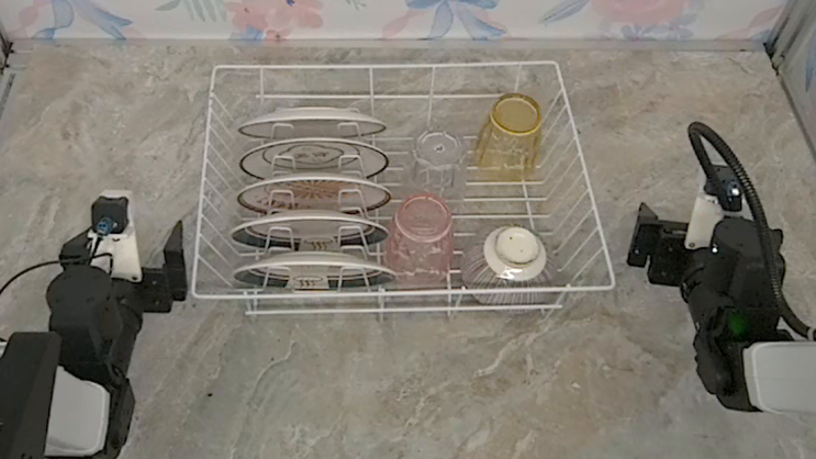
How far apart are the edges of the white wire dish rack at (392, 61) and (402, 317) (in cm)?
39.4
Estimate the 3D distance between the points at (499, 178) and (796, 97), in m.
0.526
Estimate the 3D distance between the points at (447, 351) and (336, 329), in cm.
12.9
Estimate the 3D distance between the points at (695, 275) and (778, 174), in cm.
35.4
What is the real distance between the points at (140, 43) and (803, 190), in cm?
94.9
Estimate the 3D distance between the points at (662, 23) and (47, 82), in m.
0.923
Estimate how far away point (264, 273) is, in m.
0.915
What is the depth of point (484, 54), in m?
1.227
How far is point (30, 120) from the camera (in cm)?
114.2
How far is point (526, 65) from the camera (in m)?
1.215
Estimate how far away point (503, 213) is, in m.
1.049
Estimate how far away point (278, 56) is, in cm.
121.8
